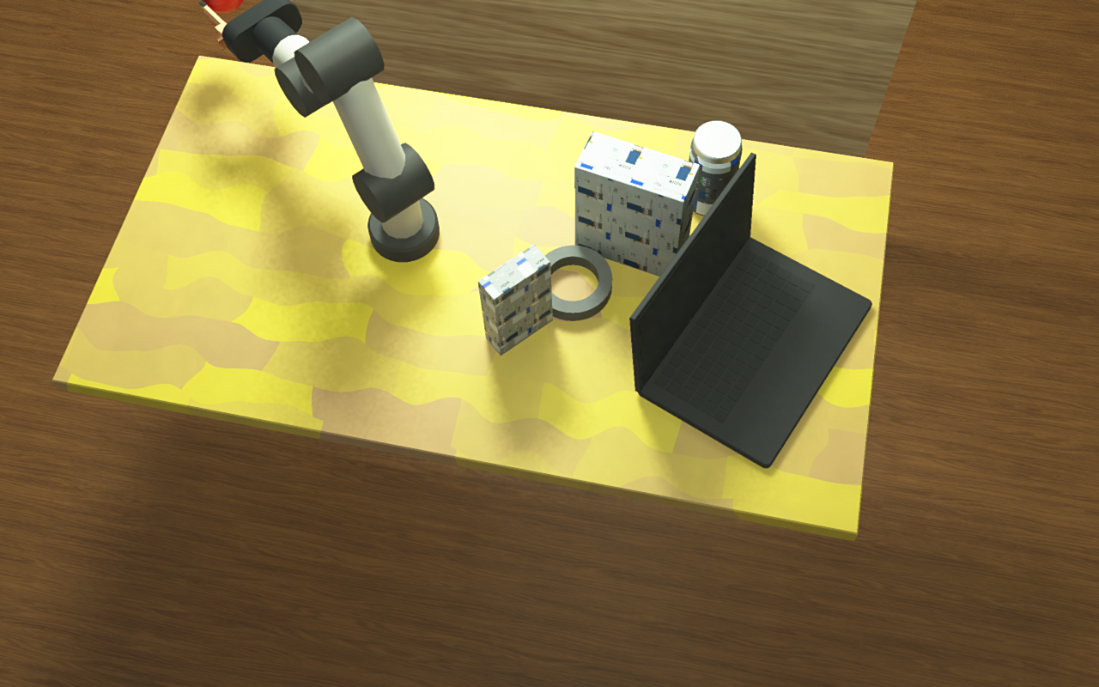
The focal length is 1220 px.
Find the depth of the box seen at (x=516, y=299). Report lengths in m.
1.64 m
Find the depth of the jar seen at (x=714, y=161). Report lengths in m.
1.72 m
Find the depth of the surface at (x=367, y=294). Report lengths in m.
1.79 m
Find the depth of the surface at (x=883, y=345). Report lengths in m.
2.52 m
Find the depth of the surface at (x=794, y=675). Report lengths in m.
2.20 m
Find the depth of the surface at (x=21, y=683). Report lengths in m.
2.23 m
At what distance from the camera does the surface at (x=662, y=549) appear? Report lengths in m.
2.32 m
